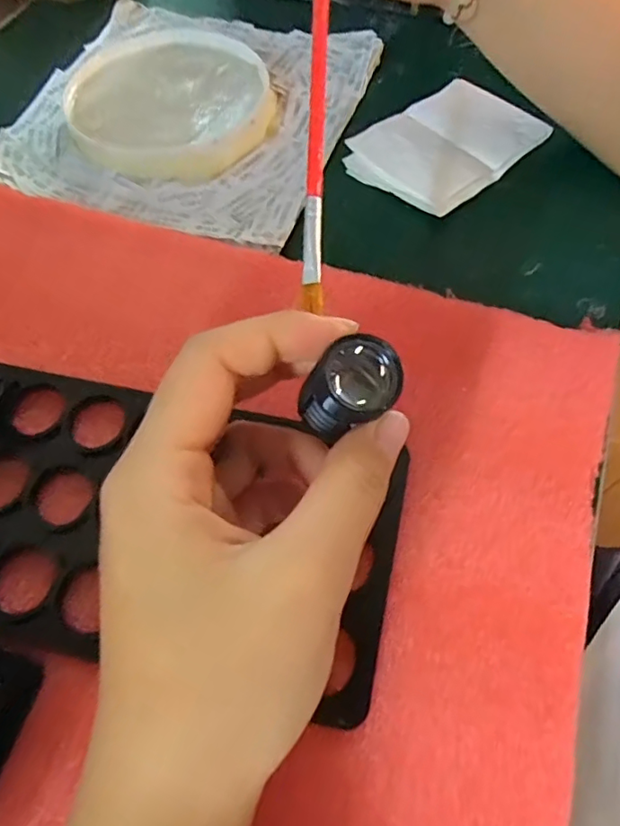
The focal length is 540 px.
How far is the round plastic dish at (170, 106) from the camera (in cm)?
32.1
